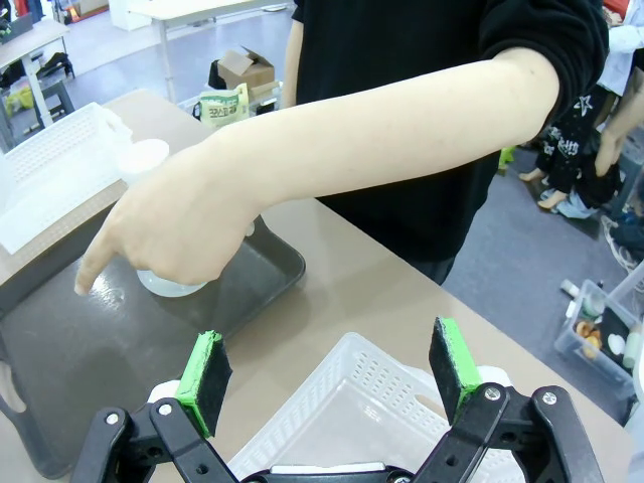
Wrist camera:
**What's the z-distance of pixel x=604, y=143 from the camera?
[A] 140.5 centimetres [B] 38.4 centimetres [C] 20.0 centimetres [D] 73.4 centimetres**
A

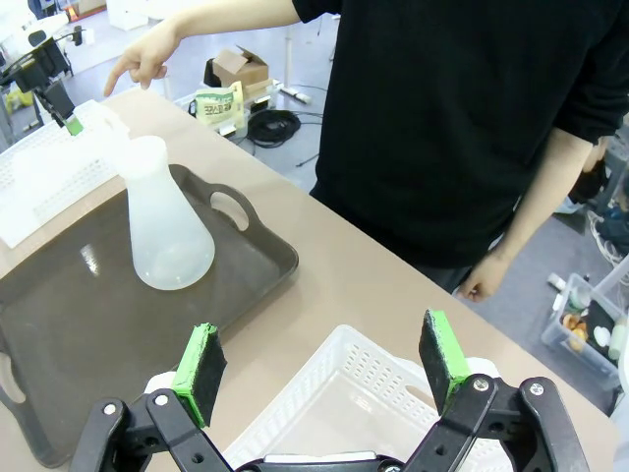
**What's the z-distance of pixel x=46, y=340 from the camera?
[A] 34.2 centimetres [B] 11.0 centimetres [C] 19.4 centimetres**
A

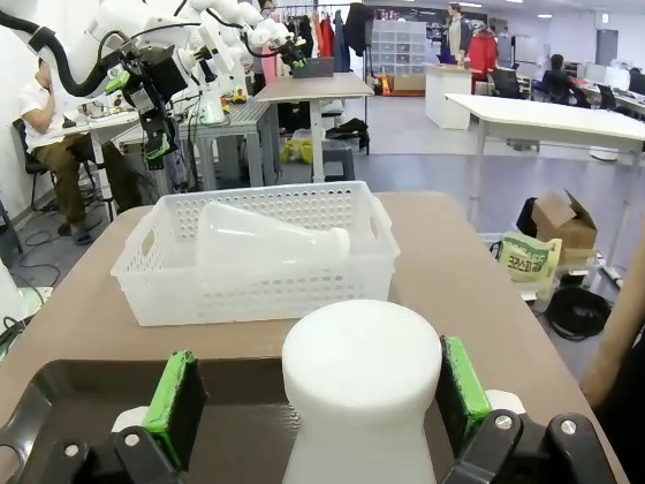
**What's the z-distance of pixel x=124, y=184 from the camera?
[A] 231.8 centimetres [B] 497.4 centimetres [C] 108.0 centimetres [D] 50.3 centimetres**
A

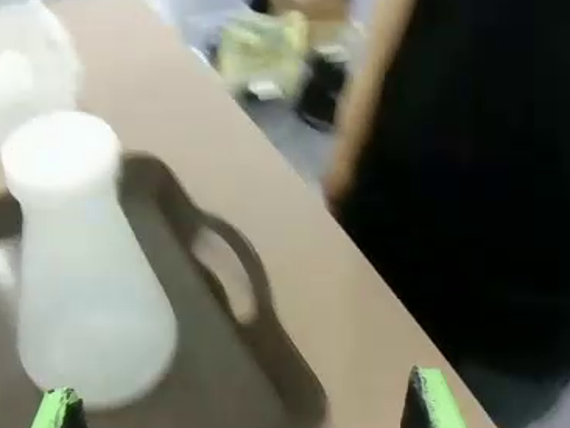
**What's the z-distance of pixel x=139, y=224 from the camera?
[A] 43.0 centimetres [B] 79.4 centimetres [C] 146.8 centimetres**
A

